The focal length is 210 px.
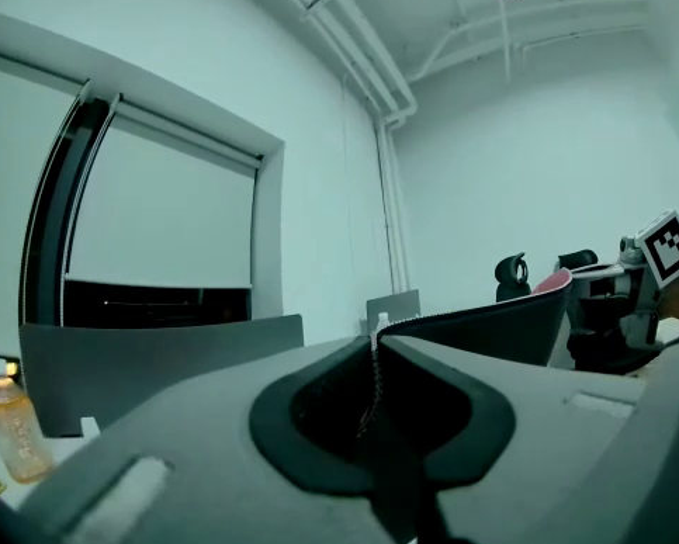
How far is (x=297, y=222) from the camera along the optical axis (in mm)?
912

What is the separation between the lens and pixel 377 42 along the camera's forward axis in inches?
37.94

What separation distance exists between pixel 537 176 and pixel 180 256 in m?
2.423

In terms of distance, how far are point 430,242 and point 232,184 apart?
162.4 cm

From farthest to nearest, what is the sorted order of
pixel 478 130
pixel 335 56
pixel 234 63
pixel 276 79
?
pixel 478 130 → pixel 335 56 → pixel 276 79 → pixel 234 63

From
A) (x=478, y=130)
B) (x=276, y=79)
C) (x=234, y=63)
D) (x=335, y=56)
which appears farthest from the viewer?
(x=478, y=130)

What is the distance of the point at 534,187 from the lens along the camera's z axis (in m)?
1.235

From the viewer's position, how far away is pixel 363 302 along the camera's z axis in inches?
50.42

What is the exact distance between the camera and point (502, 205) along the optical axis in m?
1.418

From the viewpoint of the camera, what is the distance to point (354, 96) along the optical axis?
1.517m

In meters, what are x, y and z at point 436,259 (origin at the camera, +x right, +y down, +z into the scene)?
(0.866, -0.096, 1.774)

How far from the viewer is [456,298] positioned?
168.5 cm

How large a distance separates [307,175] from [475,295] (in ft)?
5.292

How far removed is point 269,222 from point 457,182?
1686 millimetres

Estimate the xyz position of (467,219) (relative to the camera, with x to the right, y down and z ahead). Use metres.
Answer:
(1.117, -0.431, 1.605)

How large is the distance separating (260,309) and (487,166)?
2.054 m

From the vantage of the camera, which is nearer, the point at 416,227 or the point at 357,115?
the point at 357,115

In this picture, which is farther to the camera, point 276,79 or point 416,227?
point 416,227

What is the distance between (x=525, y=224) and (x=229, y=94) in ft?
6.995

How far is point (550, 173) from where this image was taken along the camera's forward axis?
113.6 cm

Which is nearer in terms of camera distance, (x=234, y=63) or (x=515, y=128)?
(x=234, y=63)

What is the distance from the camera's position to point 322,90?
1.132 meters

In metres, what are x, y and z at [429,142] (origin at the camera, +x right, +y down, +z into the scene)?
(0.902, -1.306, 1.766)
